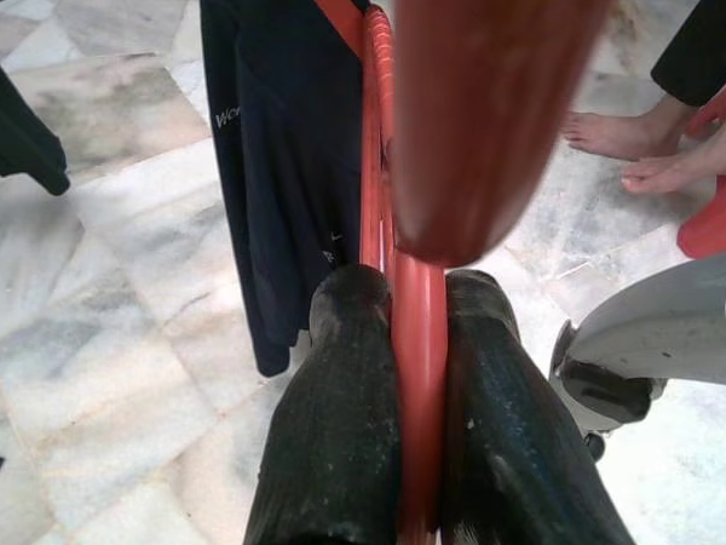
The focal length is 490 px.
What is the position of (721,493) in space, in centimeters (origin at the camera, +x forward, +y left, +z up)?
(73.5, -55.7, -34.2)

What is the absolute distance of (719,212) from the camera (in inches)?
32.21

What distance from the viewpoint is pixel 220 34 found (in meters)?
0.22

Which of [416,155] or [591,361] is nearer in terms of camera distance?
[416,155]

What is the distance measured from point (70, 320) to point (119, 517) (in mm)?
336

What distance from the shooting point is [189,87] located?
3.384 feet

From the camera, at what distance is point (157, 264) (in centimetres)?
87.0

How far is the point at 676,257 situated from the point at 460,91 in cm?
98.6

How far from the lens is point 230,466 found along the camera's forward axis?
73.1cm

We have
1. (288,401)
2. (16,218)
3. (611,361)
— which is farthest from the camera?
(16,218)

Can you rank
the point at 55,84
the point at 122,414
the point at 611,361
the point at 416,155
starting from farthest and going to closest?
the point at 55,84
the point at 122,414
the point at 611,361
the point at 416,155

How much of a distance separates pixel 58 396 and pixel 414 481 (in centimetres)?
87.6

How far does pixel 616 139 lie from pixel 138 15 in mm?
1097

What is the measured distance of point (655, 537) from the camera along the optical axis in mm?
708

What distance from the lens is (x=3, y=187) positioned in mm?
933

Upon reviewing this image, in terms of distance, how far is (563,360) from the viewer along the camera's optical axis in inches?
17.88

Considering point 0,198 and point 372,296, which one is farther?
point 0,198

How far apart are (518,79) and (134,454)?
0.82 meters

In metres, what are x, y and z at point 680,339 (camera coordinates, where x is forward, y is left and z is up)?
(0.320, -0.214, -0.045)

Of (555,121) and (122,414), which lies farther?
(122,414)

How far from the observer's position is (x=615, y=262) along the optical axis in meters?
0.88

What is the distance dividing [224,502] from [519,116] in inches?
30.18

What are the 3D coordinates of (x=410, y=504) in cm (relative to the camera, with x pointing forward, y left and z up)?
(6.5, -0.6, -3.1)
